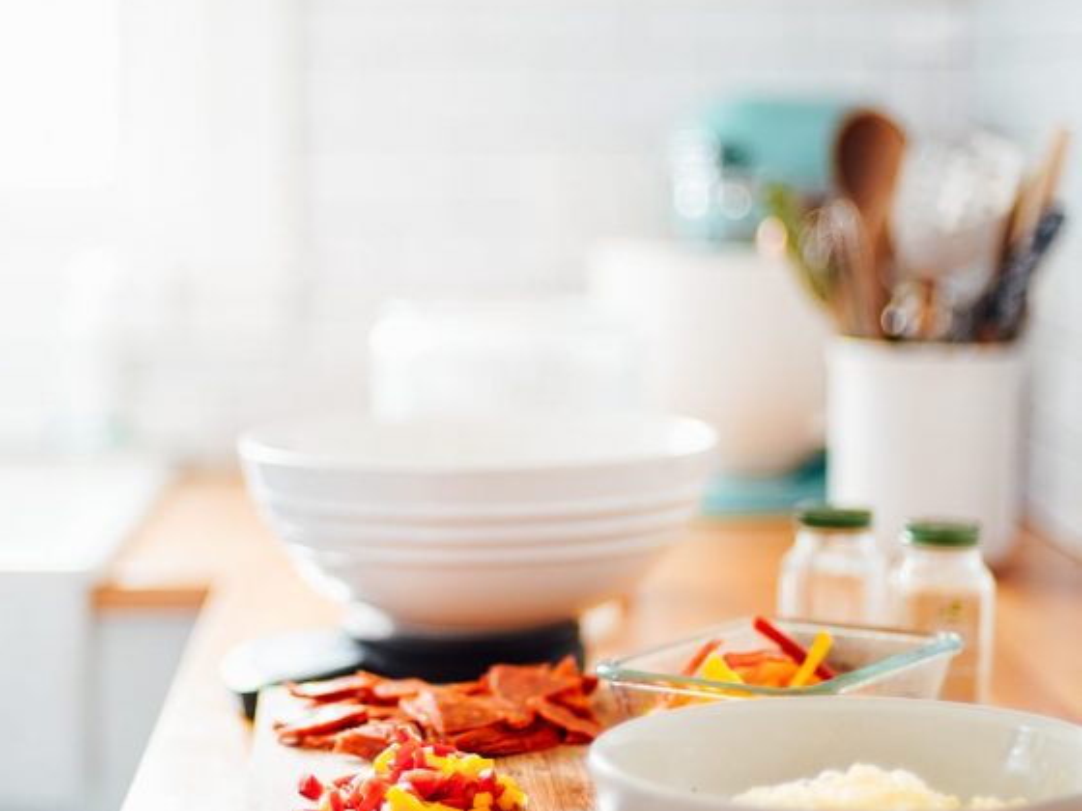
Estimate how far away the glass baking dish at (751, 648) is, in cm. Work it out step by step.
Endpoints: (598, 667), (959, 655)
Actual size ≈ 20.2 cm
Size in the image = √((959 − 598)² + (667 − 655)²) = 361 px
Focal length ≈ 2160 px
Depth = focal length × actual size ÷ size in the image = 2160 × 20.2 ÷ 361 = 120.9 cm
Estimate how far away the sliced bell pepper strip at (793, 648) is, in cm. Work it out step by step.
Endpoints: (753, 627), (831, 646)
Actual size ≈ 4.8 cm
Size in the image = √((831 − 753)² + (646 − 627)²) = 80 px
Depth = focal length × actual size ÷ size in the image = 2160 × 4.8 ÷ 80 = 129.6 cm
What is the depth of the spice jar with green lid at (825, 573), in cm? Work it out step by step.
Endpoints: (827, 504), (827, 625)
Actual size ≈ 8.1 cm
Size in the image = 625 − 504 = 121 px
Depth = focal length × actual size ÷ size in the image = 2160 × 8.1 ÷ 121 = 144.6 cm
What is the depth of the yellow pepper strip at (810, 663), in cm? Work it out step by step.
Endpoints: (821, 630), (811, 687)
Actual size ≈ 3.3 cm
Size in the image = √((821 − 811)² + (687 − 630)²) = 58 px
Depth = focal length × actual size ÷ size in the image = 2160 × 3.3 ÷ 58 = 122.9 cm
